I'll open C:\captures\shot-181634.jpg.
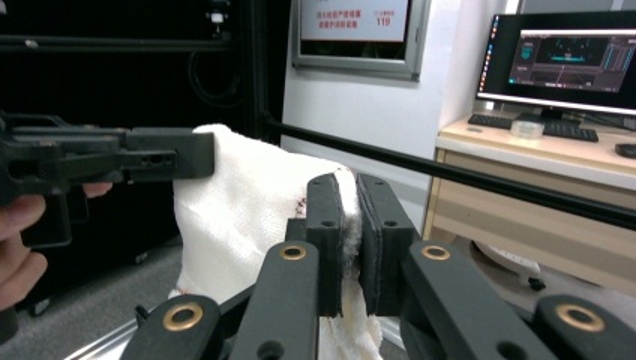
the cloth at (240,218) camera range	14.5cm.
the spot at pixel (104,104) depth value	110.4cm.
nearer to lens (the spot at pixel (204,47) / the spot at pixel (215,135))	The spot at pixel (215,135).
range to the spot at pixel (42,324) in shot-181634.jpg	126.8cm.
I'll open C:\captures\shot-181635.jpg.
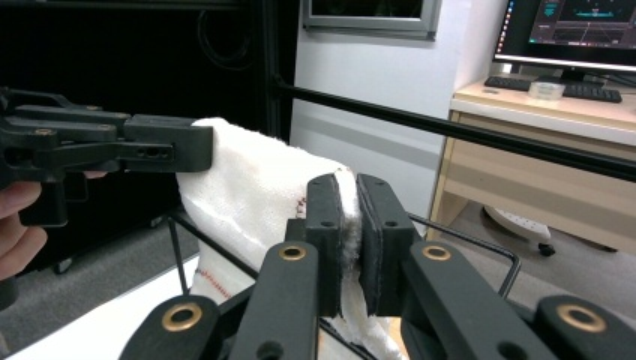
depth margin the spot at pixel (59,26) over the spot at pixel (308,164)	81.8cm.
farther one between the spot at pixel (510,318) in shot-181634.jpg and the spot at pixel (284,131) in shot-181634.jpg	The spot at pixel (284,131) in shot-181634.jpg.
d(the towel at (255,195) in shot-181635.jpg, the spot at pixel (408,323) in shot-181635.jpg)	8.7cm.
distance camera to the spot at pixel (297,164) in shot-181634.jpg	13.9cm.
